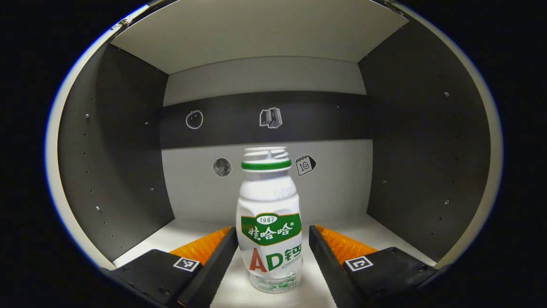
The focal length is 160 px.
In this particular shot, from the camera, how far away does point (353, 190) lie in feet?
1.099

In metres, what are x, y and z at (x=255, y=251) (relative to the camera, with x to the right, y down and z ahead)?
(-0.015, 0.095, 0.106)

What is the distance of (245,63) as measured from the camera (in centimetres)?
31.4

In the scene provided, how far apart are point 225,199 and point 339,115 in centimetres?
34.6

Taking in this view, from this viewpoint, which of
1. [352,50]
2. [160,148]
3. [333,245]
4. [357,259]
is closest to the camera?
[357,259]

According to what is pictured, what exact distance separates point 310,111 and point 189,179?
33.3cm

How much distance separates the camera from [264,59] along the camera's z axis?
31.5cm

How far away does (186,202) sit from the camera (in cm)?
32.6

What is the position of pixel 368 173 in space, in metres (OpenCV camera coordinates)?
(0.242, 0.054, 0.333)

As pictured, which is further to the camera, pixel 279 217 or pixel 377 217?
pixel 377 217

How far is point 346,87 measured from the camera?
32.4 cm

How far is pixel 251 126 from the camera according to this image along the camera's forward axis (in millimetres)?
321

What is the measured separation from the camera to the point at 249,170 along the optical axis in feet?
0.374

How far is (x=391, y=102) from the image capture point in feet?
0.738

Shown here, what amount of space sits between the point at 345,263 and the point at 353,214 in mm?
333

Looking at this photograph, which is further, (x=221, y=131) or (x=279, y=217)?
(x=221, y=131)

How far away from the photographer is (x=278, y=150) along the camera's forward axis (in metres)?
0.117

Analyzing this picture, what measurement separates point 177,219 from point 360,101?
0.608 m

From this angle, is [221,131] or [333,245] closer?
[333,245]

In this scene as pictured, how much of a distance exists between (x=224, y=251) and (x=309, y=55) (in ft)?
1.473

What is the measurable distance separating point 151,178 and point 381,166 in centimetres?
53.4

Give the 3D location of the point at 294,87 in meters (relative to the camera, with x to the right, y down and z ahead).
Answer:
(0.049, -0.172, 0.320)

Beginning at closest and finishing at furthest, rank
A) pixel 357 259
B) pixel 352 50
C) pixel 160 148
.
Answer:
1. pixel 357 259
2. pixel 352 50
3. pixel 160 148
